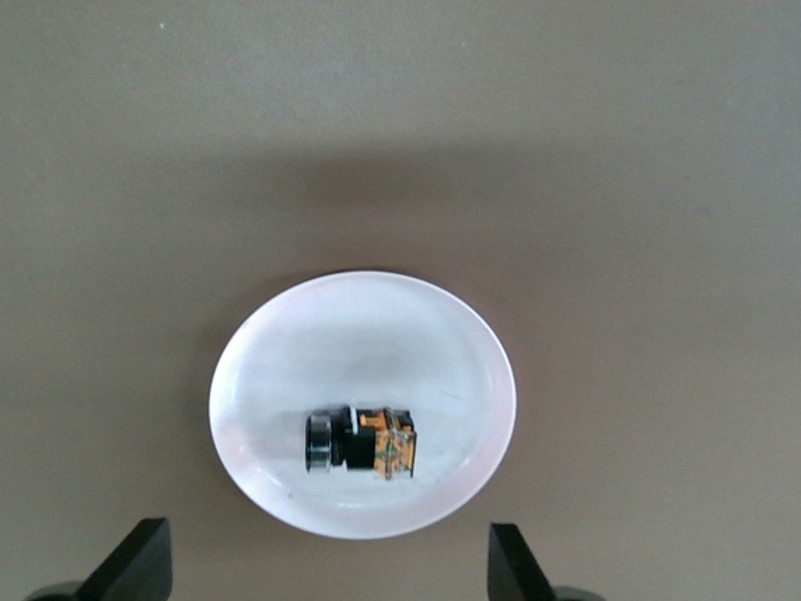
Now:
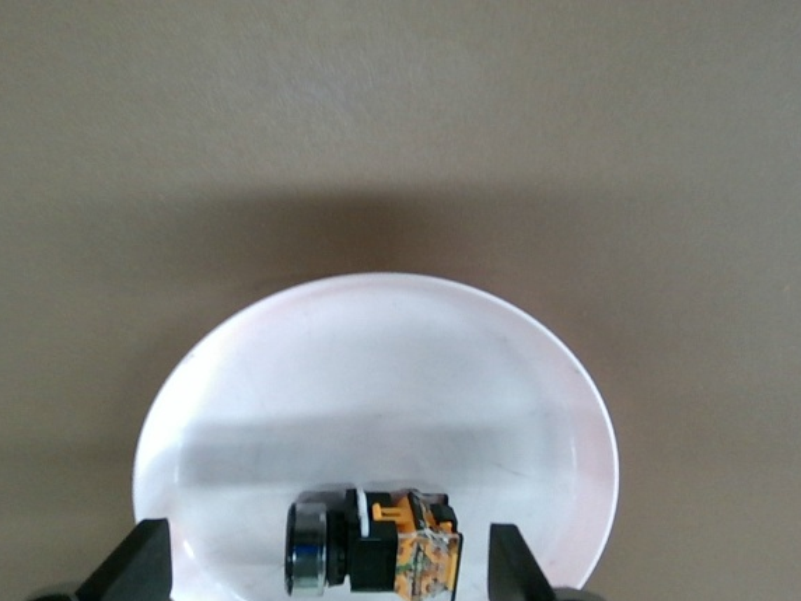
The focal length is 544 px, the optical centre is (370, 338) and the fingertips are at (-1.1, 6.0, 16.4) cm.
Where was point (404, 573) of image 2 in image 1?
[380, 457]
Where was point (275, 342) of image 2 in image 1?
[295, 313]
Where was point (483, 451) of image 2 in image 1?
[433, 383]
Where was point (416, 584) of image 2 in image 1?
[388, 465]
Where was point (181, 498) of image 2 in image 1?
[237, 415]
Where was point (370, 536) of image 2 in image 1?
[358, 434]
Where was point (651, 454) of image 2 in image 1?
[542, 388]
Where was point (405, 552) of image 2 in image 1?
[380, 444]
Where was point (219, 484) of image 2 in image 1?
[260, 404]
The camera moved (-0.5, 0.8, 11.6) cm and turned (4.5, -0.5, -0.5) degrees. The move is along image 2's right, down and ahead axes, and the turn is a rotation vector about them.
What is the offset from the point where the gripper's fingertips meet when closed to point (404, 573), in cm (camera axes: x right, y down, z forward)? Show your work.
In image 1: (380, 457)
Lens distortion: small
With the camera's turn undone = (380, 457) rotated by (-4.5, 0.5, 0.5) degrees = (384, 503)
Parallax in y = 503 − 573 = -70 px
Pixels from centre = 503 − 338 = 165 px
Depth = (focal length × move down − pixels from centre × move ahead) ÷ parallax = (544 × 0.8 − 165 × 11.6) ÷ (-70) = (435.2 − 1914) ÷ (-70) = -1478.8 ÷ (-70) = 21.1 cm
Right of the camera = (x − centre x) × depth ÷ focal length = (404 − 370) × 21.1 ÷ 544 = 1.3 cm
Down from the camera = (y − centre y) × depth ÷ focal length = (573 − 338) × 21.1 ÷ 544 = 9.1 cm
From the fingertips = (right, down, depth) − fingertips = (1.3, 9.1, 21.1) − (-1.1, 6.0, 16.4) = (2.4, 3.1, 4.7) cm
Is that point where the fingertips would close? no
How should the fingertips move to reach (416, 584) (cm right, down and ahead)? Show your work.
In image 1: (388, 465)
Lens distortion: small
With the camera's turn undone = (388, 465) rotated by (-4.5, 0.5, 0.5) degrees = (392, 511)
Parallax in y = 511 − 584 = -73 px
Pixels from centre = 511 − 338 = 173 px
Depth = (focal length × move down − pixels from centre × move ahead) ÷ parallax = (544 × 0.8 − 173 × 11.6) ÷ (-73) = (435.2 − 2006.8) ÷ (-73) = -1571.6 ÷ (-73) = 21.5 cm
Right of the camera = (x − centre x) × depth ÷ focal length = (416 − 370) × 21.5 ÷ 544 = 1.8 cm
Down from the camera = (y − centre y) × depth ÷ focal length = (584 − 338) × 21.5 ÷ 544 = 9.7 cm
From the fingertips = (right, down, depth) − fingertips = (1.8, 9.7, 21.5) − (-1.1, 6.0, 16.4) = (2.9, 3.7, 5.1) cm
Is that point where the fingertips would close? no
